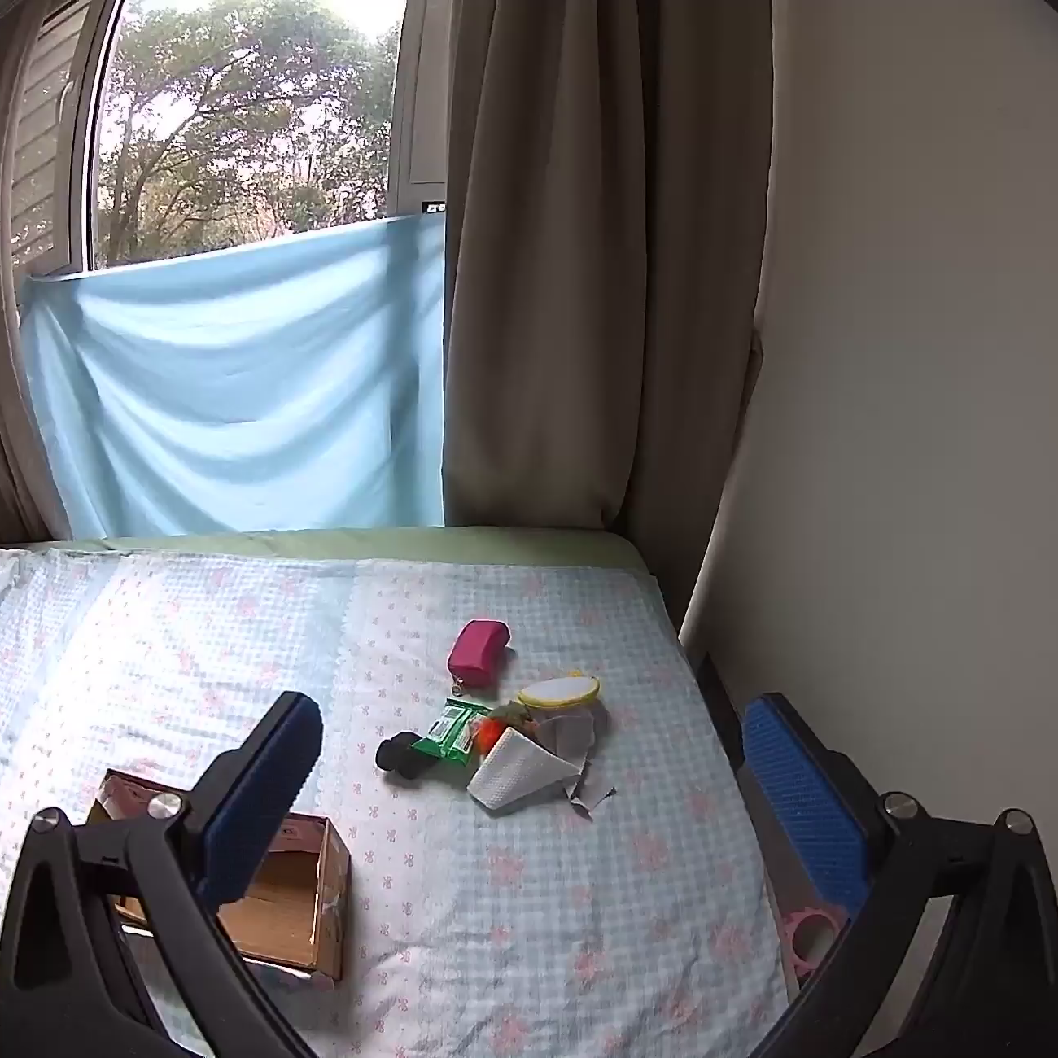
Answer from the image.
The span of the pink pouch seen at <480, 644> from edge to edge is 7.4 cm.
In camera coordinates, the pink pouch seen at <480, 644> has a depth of 71.6 cm.
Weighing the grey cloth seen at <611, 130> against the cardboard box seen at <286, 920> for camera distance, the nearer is the cardboard box.
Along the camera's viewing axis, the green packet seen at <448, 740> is 59.0 cm out.
